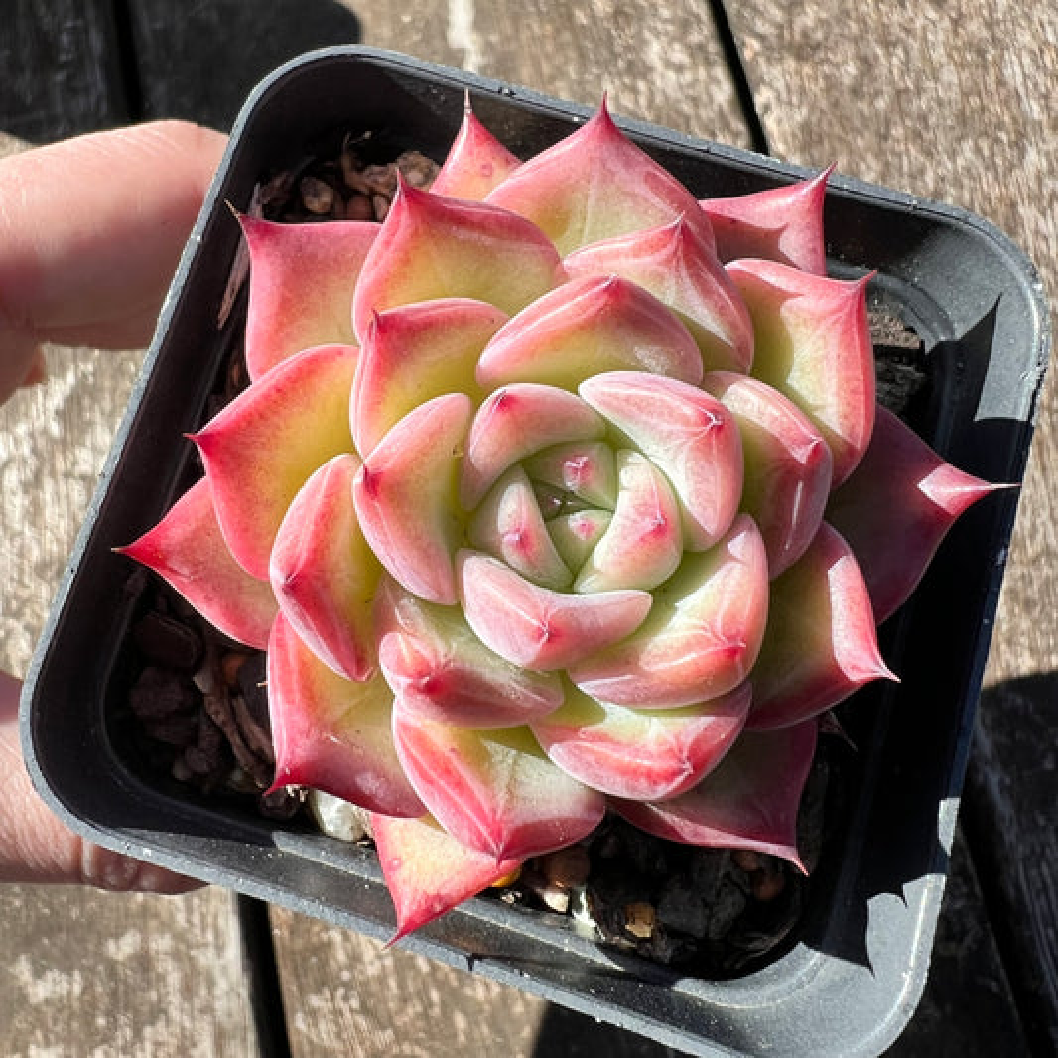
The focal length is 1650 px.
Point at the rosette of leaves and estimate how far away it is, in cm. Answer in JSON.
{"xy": [558, 507], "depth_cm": 13.9}
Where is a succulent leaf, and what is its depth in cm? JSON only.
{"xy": [274, 447], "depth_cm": 13.8}
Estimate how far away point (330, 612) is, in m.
0.133
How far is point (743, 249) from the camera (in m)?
0.152
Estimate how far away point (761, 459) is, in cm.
13.6
